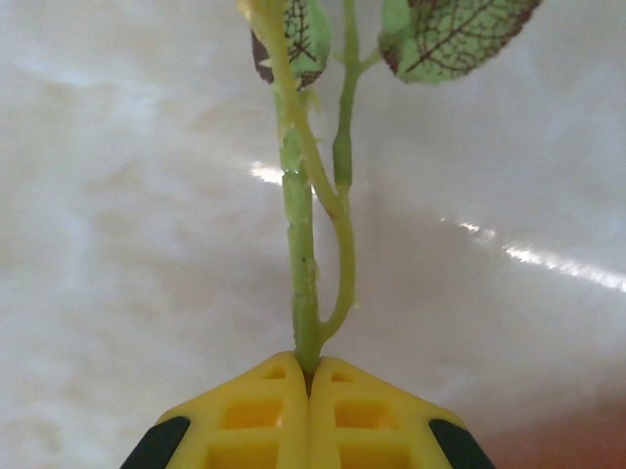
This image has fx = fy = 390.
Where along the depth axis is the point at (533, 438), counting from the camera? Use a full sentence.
The camera is separated from the point at (533, 438) by 10.7 cm.

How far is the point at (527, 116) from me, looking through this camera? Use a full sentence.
As far as I can tell, the point at (527, 116) is 8.9 cm from the camera.

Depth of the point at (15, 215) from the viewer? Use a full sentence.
In camera coordinates, the point at (15, 215) has a depth of 11.7 cm.

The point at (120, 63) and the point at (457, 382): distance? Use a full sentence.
The distance from the point at (120, 63) to the point at (457, 382) is 12.6 cm.

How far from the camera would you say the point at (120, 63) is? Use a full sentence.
In camera coordinates, the point at (120, 63) has a depth of 10.2 cm.

